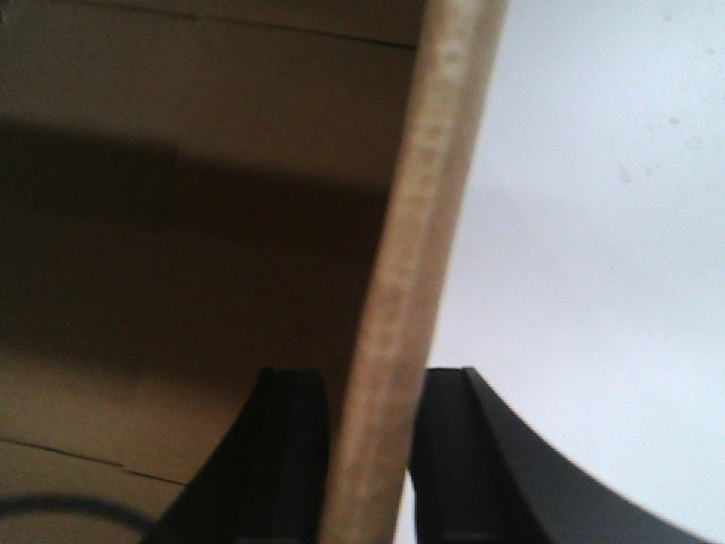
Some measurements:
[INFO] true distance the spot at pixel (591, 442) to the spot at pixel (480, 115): 21 cm
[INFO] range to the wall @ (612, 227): 35 cm
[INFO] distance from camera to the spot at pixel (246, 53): 33 cm
